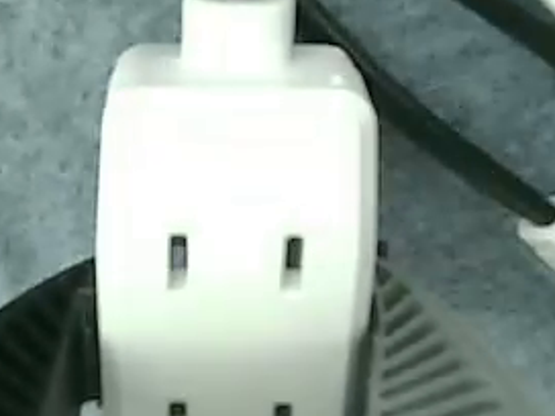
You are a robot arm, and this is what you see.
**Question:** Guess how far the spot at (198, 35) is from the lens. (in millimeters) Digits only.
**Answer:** 98

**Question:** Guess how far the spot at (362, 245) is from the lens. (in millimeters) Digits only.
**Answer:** 102

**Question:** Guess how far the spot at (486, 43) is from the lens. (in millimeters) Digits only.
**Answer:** 120

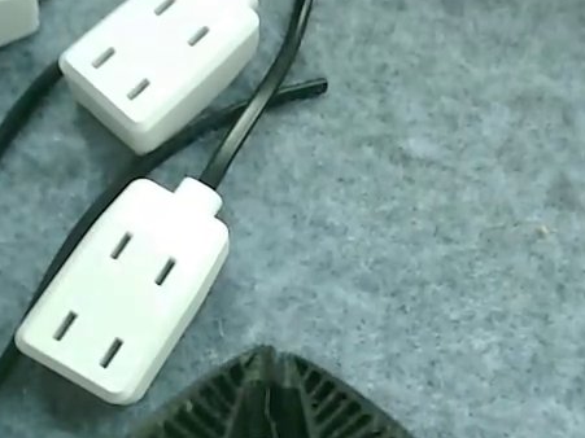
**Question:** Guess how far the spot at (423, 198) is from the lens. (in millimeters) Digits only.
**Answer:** 173

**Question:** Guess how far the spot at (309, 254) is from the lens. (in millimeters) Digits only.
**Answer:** 163

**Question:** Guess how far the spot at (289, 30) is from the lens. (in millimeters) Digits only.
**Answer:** 183

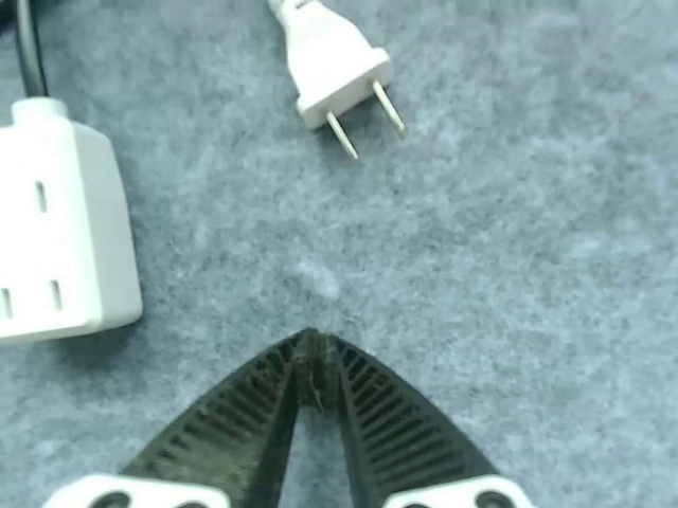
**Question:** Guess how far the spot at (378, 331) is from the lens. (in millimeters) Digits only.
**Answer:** 119

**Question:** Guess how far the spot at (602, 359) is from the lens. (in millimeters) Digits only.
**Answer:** 116

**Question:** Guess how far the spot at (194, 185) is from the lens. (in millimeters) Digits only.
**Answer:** 123

